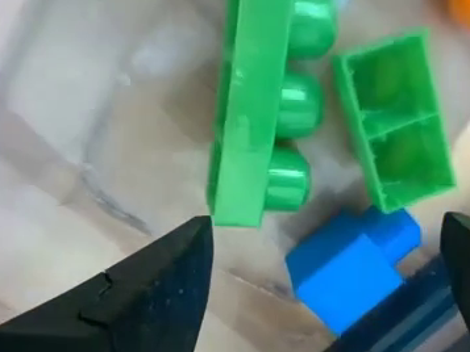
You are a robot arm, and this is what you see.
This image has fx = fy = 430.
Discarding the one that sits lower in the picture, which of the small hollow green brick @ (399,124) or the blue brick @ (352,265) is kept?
The small hollow green brick
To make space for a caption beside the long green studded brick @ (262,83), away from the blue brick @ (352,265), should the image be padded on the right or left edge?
Left
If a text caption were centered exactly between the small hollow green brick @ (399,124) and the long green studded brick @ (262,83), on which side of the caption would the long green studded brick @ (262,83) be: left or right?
Left
